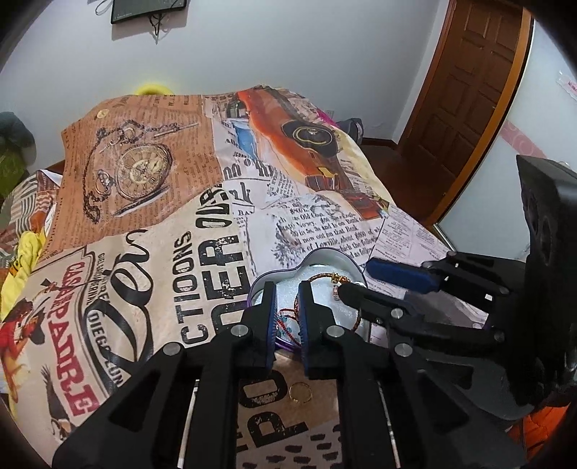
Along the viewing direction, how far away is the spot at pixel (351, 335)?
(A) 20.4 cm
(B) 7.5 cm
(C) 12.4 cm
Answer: B
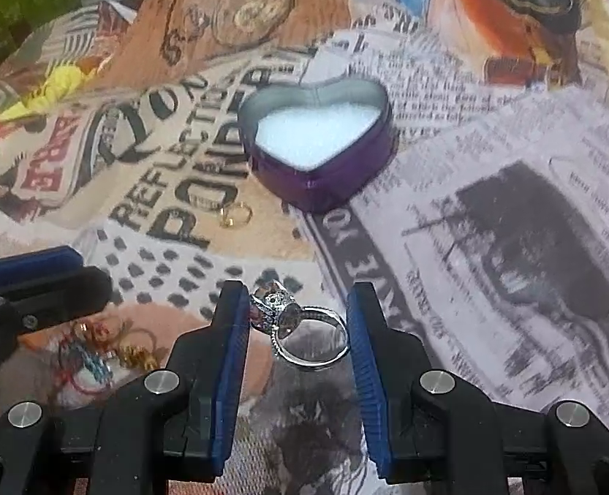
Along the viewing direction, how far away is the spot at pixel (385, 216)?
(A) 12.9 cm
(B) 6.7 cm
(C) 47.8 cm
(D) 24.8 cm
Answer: D
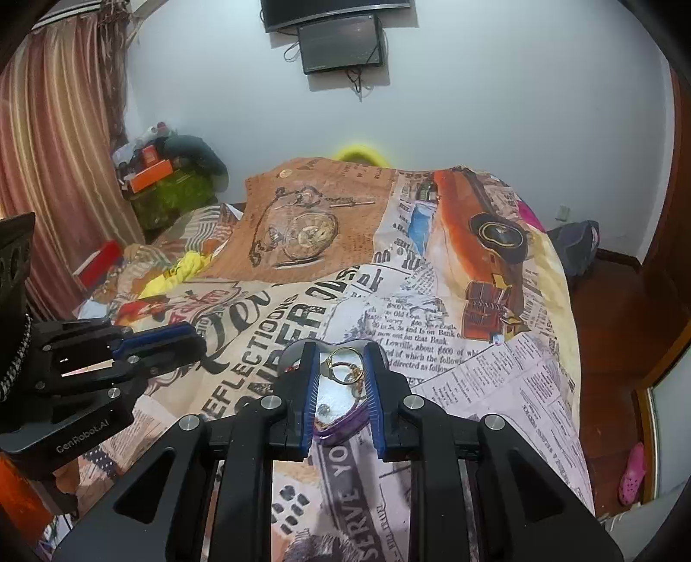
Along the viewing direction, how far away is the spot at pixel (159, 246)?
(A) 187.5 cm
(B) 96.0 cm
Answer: B
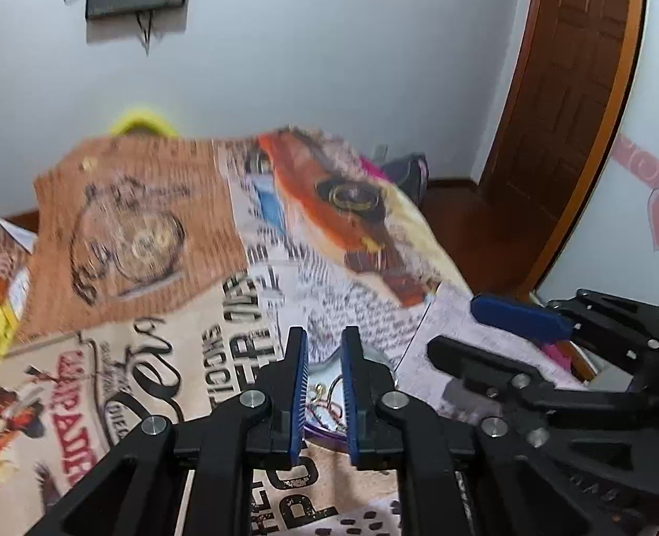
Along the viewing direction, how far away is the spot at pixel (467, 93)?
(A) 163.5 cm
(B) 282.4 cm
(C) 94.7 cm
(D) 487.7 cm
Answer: A
